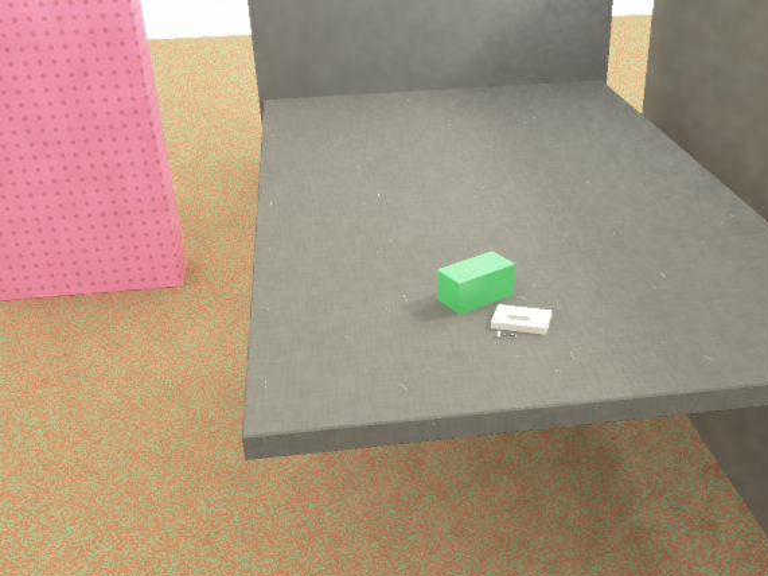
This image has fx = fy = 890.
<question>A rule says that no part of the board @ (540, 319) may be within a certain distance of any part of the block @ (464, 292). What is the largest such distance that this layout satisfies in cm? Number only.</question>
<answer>2</answer>
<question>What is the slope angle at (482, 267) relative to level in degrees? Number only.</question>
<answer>1</answer>
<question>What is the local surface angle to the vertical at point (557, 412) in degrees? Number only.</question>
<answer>2</answer>
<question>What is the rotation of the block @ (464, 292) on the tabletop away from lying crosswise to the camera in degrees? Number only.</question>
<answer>33</answer>
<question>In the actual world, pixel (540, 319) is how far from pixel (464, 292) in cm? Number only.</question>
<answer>9</answer>
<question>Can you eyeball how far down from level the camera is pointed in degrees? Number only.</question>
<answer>28</answer>
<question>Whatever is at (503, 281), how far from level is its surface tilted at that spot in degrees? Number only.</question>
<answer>90</answer>
